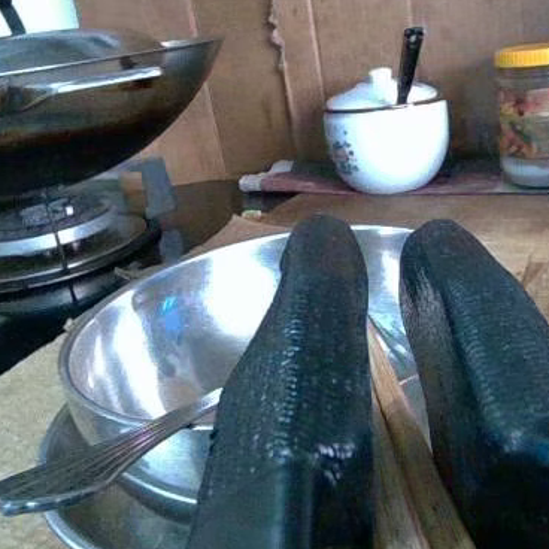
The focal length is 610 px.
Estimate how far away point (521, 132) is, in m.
0.497
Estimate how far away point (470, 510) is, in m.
0.063
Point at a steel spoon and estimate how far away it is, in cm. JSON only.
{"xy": [61, 482], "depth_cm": 12.3}
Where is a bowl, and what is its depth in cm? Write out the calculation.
Position in the image: (387, 149)
Edge pixels: (329, 154), (448, 142)
Apparent size = √((448 - 329)² + (154 - 142)²) = 120 px
Physical size ≈ 10.9 cm
Depth = focal length × physical size / apparent size = 610 × 10.9 / 120 = 55.4 cm
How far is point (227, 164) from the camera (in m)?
0.770
